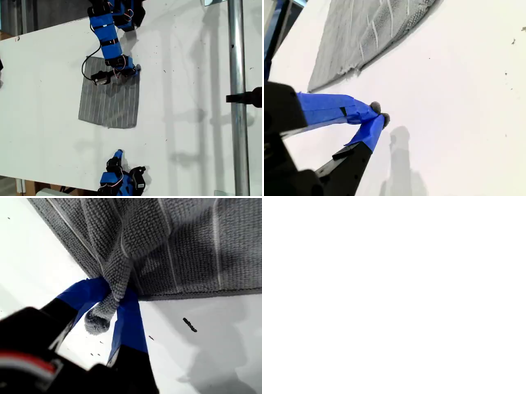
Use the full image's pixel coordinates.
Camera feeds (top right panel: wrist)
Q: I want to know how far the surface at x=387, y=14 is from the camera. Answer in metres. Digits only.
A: 0.228
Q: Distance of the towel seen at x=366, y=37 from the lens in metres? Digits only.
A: 0.253
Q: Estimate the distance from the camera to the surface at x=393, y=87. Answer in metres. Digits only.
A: 0.189
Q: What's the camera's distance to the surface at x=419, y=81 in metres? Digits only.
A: 0.167
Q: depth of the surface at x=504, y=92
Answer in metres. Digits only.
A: 0.115
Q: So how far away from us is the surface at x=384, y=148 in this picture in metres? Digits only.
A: 0.173
